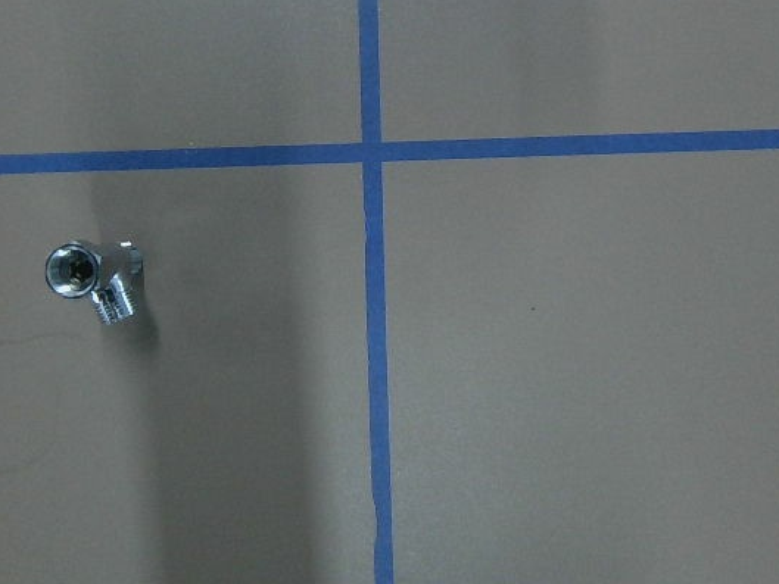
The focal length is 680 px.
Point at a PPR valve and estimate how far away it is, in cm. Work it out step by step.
Pixel: (81, 268)
Edge pixels: (47, 283), (131, 283)
Apparent size = 131 - 47 = 84 px
Actual size: about 3.9 cm
Distance from the camera = focal length * actual size / apparent size = 680 * 3.9 / 84 = 31.6 cm
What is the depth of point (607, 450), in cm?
35.8
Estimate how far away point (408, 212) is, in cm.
35.3
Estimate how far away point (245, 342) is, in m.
0.356
